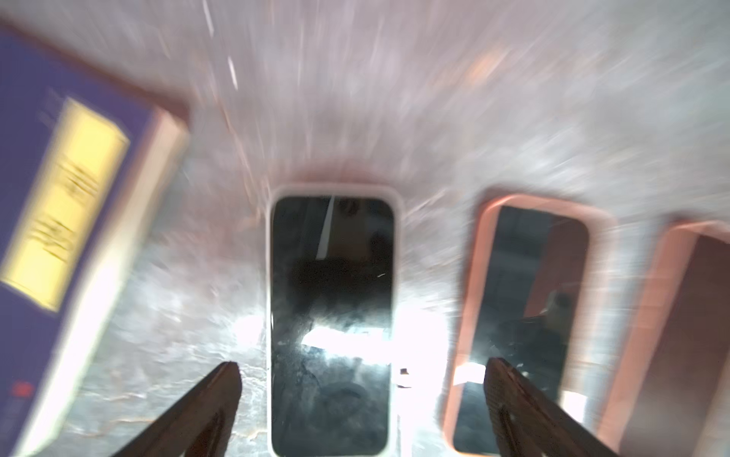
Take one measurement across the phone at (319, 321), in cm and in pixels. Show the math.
Physical span ≈ 7.2 cm
Edges: (270, 321), (391, 321)
Span in pixels = 391 - 270 = 121 px
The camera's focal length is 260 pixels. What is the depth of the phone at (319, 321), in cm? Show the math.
Distance from the camera = focal length · physical span / span in pixels = 260 · 7.2 / 121 = 15.5 cm
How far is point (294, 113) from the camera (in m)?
0.147
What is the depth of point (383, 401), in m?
0.158
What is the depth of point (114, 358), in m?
0.148
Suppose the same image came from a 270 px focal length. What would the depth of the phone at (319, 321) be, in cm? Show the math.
Distance from the camera = focal length · physical span / span in pixels = 270 · 7.2 / 121 = 16.1 cm
